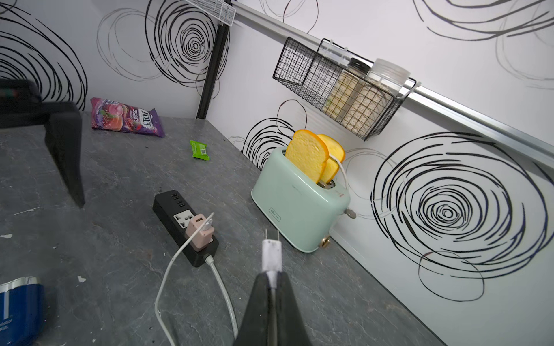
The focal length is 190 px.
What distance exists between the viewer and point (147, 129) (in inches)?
22.72

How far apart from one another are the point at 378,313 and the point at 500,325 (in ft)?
0.860

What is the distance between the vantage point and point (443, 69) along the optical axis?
0.415m

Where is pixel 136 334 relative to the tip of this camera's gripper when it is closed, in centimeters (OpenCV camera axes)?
(-17.4, 14.4, 15.3)

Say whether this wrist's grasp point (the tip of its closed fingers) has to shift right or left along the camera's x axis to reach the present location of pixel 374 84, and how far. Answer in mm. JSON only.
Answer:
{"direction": "right", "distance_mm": 185}

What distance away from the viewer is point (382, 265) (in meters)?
0.555

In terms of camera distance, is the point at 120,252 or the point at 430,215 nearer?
the point at 120,252

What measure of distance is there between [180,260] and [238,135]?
0.547 metres

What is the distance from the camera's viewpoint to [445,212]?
458 mm

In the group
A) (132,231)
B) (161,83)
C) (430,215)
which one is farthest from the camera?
(161,83)

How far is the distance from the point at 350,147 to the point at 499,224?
13.49 inches

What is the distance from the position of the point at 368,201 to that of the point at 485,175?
0.239 m

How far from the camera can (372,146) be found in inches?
20.75

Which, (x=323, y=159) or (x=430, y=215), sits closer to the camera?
(x=323, y=159)

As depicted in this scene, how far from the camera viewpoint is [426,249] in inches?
19.37

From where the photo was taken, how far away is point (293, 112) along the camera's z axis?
654 mm

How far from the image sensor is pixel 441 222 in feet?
1.529

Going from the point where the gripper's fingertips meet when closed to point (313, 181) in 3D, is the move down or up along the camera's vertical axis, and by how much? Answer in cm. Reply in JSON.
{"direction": "up", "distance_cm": 3.2}

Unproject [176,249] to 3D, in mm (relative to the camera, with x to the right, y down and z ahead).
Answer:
(-175, 132, 356)

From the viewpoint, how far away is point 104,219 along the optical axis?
34.1 cm

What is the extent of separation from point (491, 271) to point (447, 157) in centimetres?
25.0

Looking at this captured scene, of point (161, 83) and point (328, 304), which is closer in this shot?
point (328, 304)

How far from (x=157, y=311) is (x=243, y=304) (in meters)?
0.131

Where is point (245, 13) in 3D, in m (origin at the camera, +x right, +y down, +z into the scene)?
(-0.093, -0.518, 0.677)

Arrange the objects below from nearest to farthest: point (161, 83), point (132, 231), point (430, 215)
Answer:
point (132, 231)
point (430, 215)
point (161, 83)

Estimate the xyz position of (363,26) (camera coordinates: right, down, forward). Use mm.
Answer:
(234, -344, 490)

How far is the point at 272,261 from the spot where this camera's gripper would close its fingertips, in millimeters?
9
